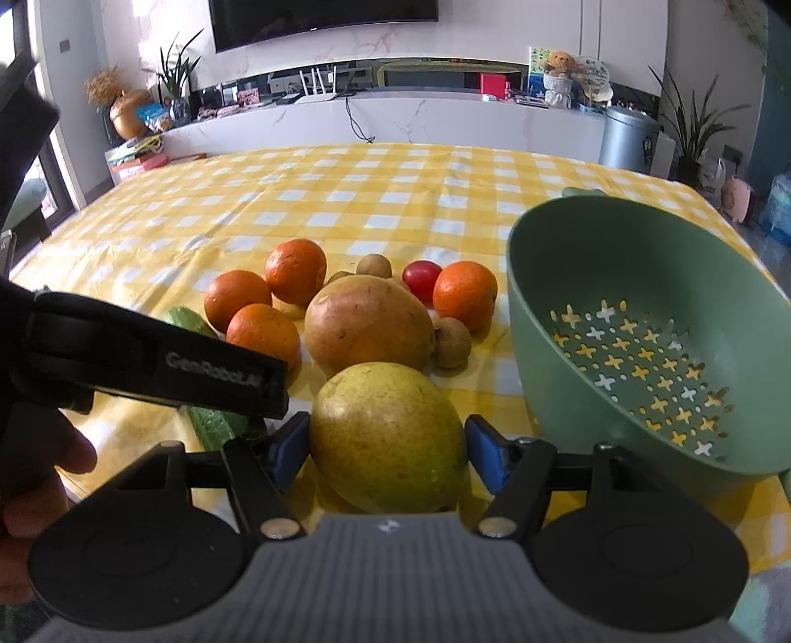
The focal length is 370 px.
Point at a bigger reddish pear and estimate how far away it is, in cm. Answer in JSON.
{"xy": [369, 322], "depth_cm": 16.9}
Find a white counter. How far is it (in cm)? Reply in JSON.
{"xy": [396, 119], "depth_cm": 150.7}
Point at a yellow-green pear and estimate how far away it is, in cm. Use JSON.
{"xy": [388, 436], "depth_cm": 10.8}
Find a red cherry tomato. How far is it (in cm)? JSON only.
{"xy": [421, 277], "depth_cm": 24.4}
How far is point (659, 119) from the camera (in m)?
1.317
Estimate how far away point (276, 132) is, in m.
1.626
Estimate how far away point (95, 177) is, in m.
1.900
